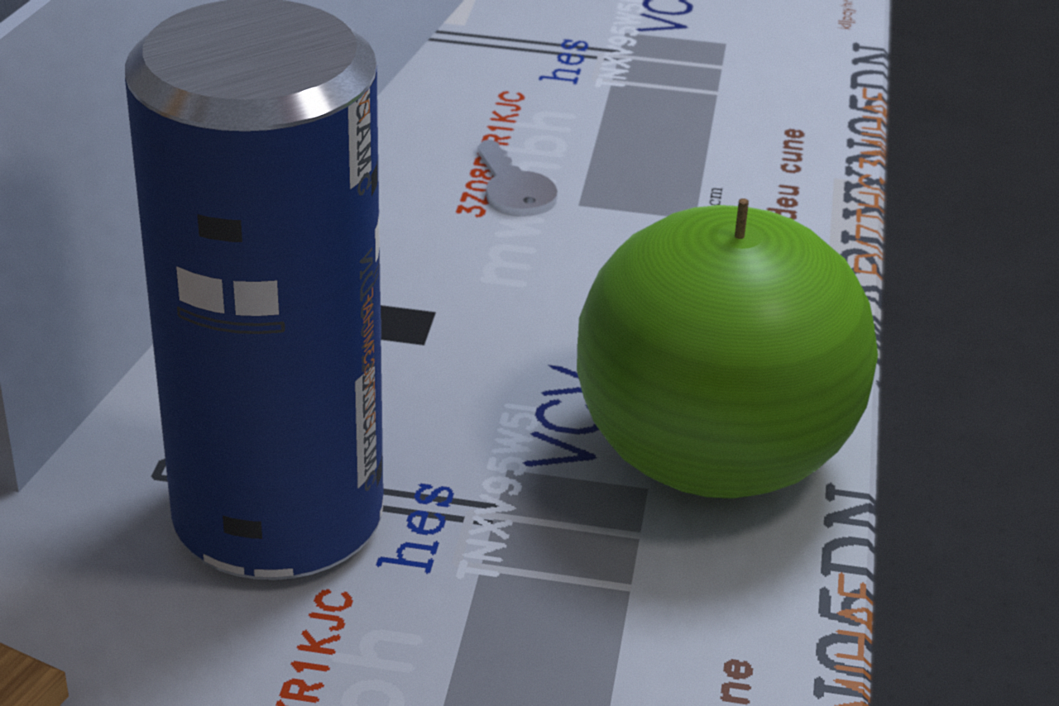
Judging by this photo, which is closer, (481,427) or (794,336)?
(794,336)

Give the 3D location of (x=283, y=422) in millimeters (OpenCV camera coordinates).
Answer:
(-56, 16, 429)

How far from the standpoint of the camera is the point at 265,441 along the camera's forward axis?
0.431 metres

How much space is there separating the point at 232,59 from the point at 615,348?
12.2 cm

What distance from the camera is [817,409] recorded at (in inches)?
17.95

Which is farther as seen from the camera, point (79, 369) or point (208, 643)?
point (79, 369)

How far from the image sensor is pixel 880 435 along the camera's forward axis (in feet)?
4.861

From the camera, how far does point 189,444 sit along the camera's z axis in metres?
0.439

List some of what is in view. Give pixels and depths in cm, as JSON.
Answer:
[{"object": "key", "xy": [515, 184], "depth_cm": 60.6}]

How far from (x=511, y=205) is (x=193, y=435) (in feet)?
0.615

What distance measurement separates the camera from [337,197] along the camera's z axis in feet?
1.316

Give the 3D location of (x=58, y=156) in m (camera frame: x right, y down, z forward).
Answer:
(-0.116, -0.048, 0.464)

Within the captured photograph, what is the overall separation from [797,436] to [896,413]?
107.2cm

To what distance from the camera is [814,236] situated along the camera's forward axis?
18.73 inches

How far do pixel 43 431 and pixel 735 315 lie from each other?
0.596 feet

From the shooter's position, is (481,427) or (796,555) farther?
(481,427)

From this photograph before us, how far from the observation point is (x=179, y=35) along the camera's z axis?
0.403 meters

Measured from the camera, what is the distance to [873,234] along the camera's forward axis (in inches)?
23.47
